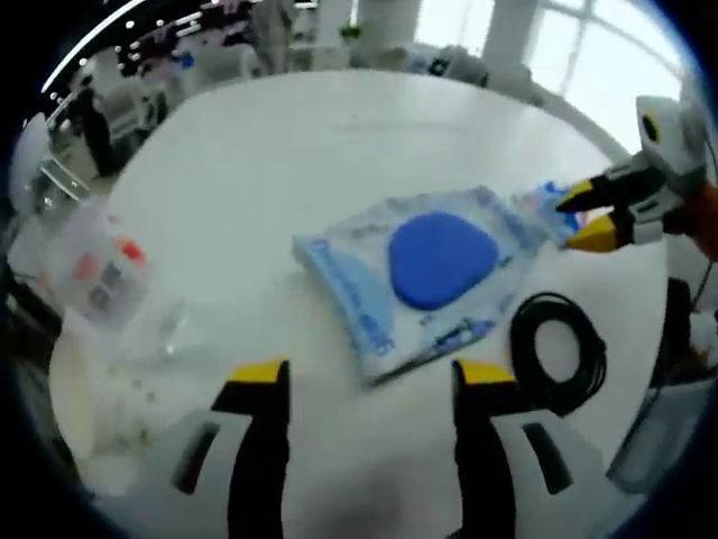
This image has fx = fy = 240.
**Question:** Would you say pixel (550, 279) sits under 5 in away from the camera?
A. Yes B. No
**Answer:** B.

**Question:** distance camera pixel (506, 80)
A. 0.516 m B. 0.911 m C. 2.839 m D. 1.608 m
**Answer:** B.

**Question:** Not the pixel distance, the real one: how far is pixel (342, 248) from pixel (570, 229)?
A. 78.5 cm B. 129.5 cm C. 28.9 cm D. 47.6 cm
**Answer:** C.

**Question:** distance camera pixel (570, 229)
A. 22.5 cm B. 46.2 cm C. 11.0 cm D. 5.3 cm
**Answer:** A.

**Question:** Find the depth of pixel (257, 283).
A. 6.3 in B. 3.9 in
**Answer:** A.

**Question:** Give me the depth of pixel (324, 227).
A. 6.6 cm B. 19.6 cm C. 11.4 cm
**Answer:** B.

